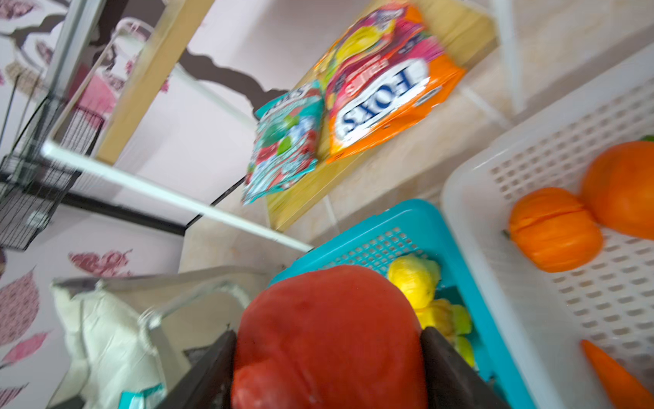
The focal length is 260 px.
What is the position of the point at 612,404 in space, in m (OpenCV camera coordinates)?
(0.215, 0.141, 0.198)

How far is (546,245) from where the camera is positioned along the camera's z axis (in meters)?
0.213

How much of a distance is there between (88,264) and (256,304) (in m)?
0.917

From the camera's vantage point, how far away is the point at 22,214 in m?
0.636

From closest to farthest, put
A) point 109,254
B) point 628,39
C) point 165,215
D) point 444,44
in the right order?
point 444,44 < point 628,39 < point 109,254 < point 165,215

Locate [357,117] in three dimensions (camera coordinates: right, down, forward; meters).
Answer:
(0.029, -0.078, 0.242)

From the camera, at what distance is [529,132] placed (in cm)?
21.5

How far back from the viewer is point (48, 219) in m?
0.582

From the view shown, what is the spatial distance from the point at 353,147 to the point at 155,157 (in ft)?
2.218

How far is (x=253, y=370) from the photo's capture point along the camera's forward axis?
0.245ft

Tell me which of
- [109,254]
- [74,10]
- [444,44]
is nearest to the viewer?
[444,44]

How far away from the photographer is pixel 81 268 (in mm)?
719

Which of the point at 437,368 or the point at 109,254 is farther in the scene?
the point at 109,254

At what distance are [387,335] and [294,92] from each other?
31.8cm

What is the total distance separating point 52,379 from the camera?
60.8 centimetres

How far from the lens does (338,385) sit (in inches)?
2.74

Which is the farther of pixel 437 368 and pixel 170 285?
pixel 170 285

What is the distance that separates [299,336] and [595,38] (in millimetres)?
445

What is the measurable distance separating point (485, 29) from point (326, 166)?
178 millimetres

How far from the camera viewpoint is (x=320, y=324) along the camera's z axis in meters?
0.077

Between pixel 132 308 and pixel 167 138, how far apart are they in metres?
0.518

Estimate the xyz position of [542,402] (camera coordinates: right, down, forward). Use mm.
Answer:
(133, 113, 162)

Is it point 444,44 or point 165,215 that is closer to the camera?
point 444,44
